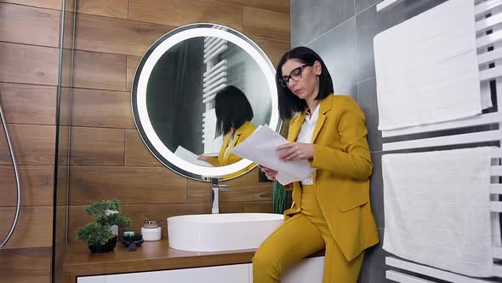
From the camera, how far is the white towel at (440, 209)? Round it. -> I'd say 2.0 m.
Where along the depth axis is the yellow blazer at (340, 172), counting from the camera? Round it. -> 2.2 m from the camera.
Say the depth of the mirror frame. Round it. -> It's about 2.7 m away.
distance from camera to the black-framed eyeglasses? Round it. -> 2.4 m or so.
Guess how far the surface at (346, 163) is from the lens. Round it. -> The camera is 2.2 m from the surface at (346, 163).
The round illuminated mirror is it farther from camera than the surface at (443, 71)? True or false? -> true
